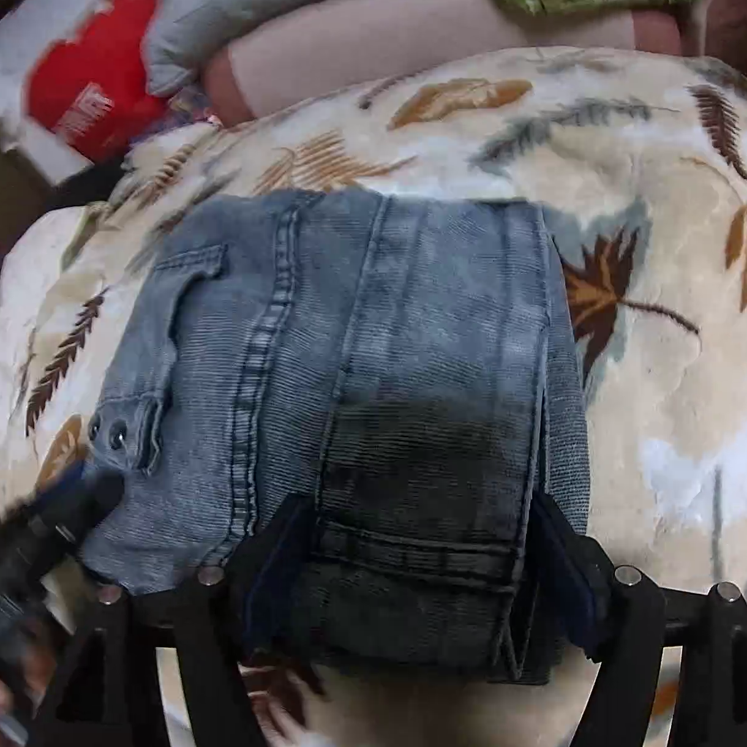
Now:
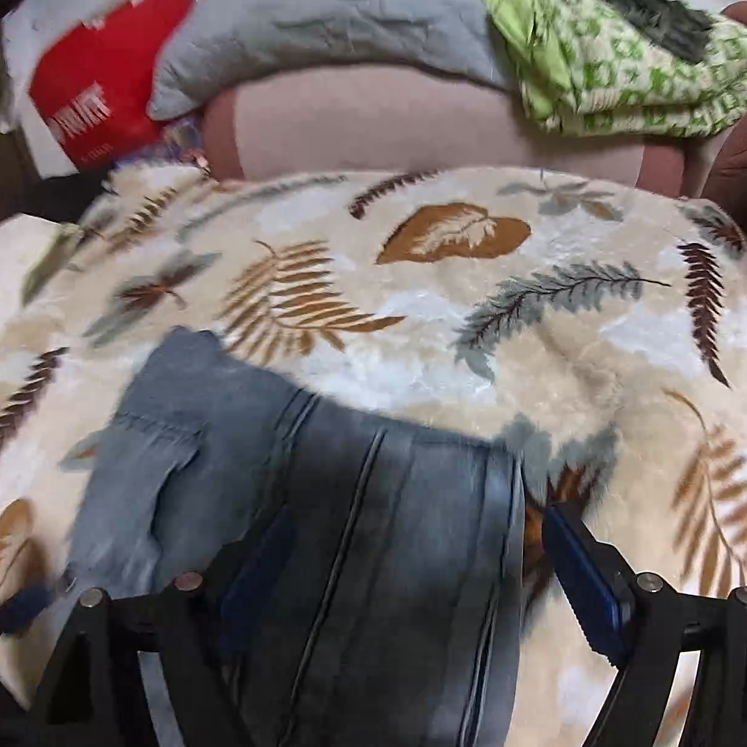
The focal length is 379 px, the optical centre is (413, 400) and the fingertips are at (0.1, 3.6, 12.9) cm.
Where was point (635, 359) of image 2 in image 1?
[645, 141]
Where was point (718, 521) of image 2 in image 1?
out of view
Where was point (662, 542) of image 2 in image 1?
[724, 297]
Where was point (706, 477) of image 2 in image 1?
out of view
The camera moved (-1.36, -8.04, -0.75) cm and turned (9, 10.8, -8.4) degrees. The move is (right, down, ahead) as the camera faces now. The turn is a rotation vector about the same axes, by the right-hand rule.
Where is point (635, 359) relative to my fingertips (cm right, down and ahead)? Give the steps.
Same point in image 1: (645, 141)
Lens distortion: too large to triangulate
Estimated depth: about 20.4 cm
Right of the camera: about 13.7 cm
Down from the camera: about -2.5 cm
Offset = (right, down, depth) - fingertips = (13.7, -2.5, 20.4) - (0.1, 3.6, 12.9) = (13.6, -6.1, 7.5) cm
Would the fingertips close on that exact spot? no
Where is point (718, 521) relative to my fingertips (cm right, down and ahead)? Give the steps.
Same point in image 1: out of view, so can't triangulate
Estimated depth: about 16.4 cm
Right of the camera: about 18.4 cm
Down from the camera: about 7.4 cm
Offset = (right, down, depth) - fingertips = (18.4, 7.4, 16.4) - (0.1, 3.6, 12.9) = (18.3, 3.8, 3.5) cm
Would the fingertips close on that exact spot? no
